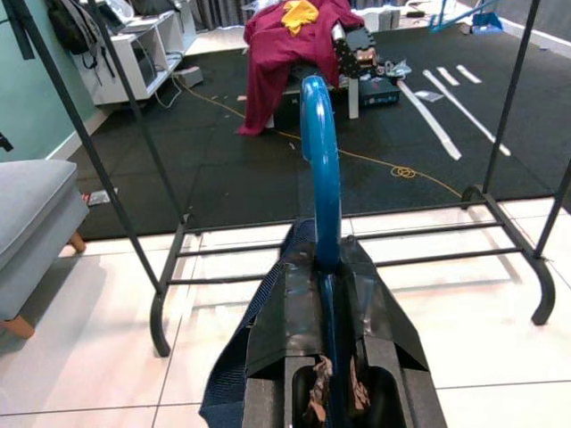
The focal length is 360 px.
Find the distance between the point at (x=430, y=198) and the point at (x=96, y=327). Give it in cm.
118.6 centimetres.
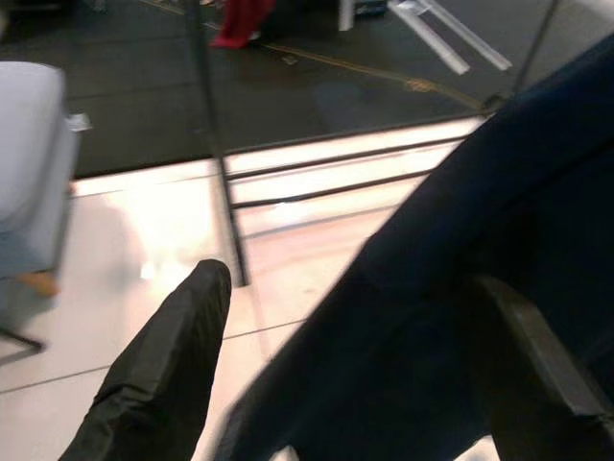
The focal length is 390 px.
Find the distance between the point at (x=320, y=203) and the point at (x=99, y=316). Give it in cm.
61.1 centimetres.
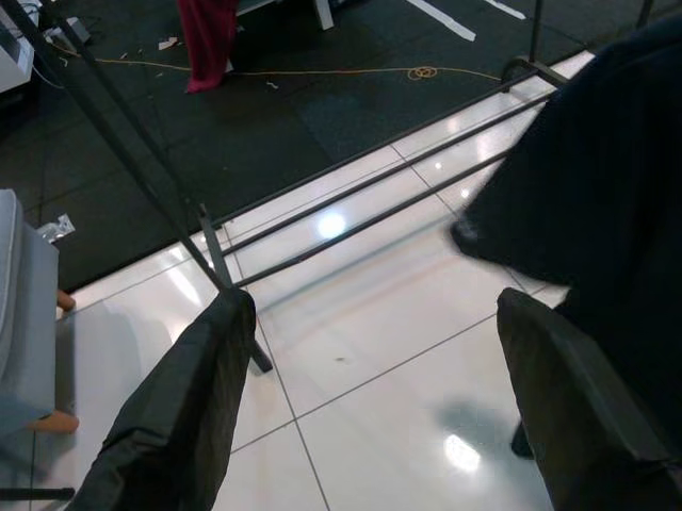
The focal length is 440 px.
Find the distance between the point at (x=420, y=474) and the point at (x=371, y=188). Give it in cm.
70.4 centimetres.
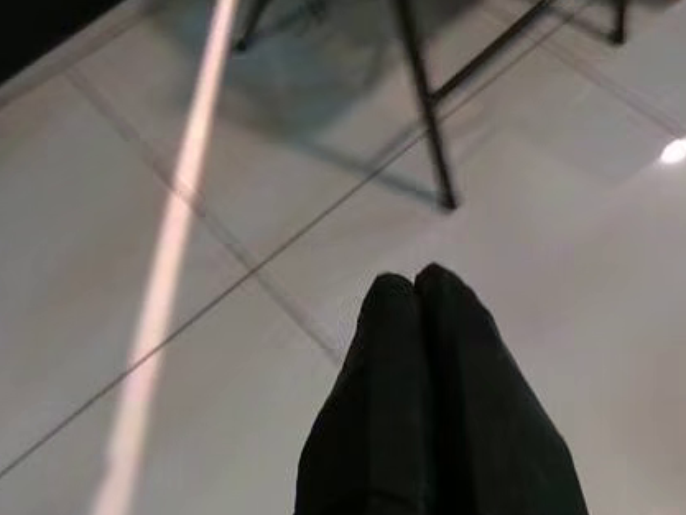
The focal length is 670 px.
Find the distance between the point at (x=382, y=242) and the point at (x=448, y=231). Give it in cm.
8.5 centimetres.
